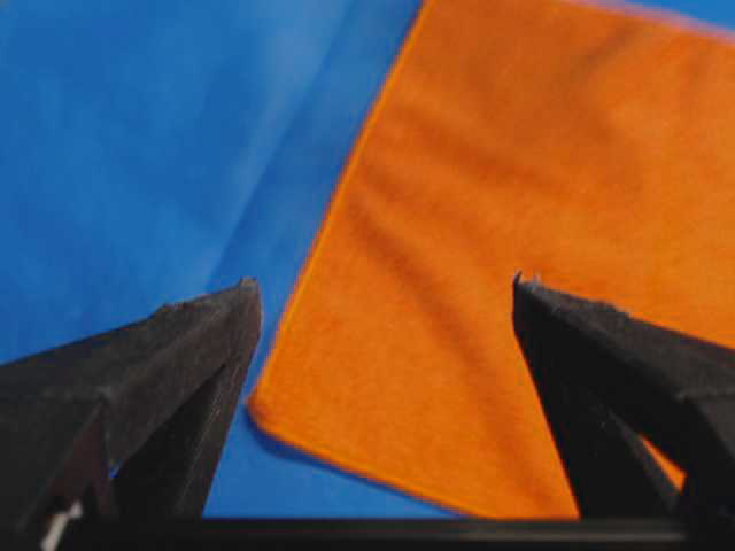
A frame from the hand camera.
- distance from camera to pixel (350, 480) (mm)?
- 273 millimetres.
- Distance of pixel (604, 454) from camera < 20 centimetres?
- Yes.
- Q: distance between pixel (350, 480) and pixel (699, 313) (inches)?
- 6.5 inches.
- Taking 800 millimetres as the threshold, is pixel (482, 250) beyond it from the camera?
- No.
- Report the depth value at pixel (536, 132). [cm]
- 36.4 centimetres.
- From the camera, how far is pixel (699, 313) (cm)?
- 31.1 centimetres.
